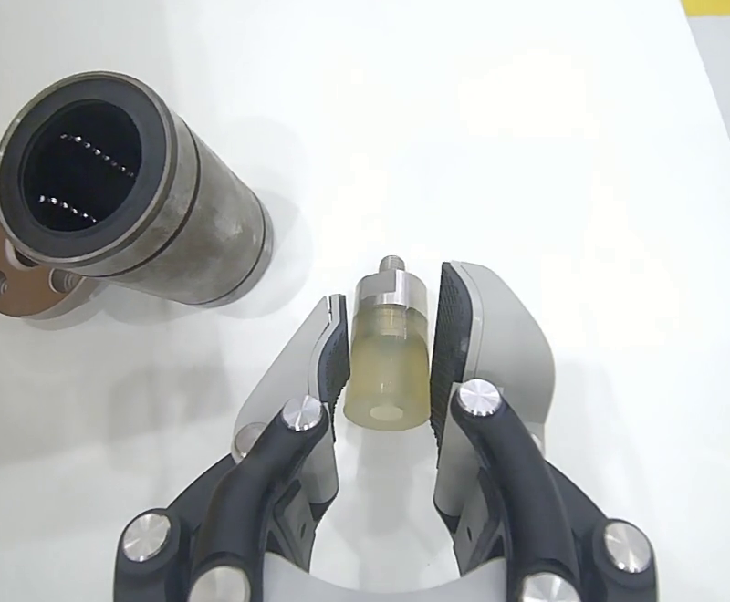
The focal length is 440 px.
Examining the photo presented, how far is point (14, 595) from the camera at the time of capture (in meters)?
0.182

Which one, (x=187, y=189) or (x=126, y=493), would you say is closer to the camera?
(x=187, y=189)

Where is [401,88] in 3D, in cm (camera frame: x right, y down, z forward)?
(1.5, -8.6, 18.0)

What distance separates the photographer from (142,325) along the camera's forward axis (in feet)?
0.611

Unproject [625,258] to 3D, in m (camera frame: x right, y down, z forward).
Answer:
(0.096, -0.014, 0.158)

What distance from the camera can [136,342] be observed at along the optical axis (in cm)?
18.6

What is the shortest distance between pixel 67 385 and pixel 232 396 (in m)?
0.071

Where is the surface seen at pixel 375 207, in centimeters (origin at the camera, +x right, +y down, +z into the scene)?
(0.4, -3.4, 17.6)

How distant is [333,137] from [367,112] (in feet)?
0.057

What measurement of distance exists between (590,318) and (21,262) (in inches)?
8.38

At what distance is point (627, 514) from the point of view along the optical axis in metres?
0.149

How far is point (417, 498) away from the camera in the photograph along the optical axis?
16.3cm

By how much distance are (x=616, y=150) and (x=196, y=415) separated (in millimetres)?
191

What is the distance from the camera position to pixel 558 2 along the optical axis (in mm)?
174

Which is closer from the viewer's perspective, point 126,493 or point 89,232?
point 89,232

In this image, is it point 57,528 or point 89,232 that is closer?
point 89,232

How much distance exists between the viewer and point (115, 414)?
18.4cm

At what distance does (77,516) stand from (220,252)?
123mm

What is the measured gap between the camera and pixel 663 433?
0.491 feet

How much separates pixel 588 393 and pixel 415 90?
13.4 cm

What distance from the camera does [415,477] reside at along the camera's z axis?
0.164m
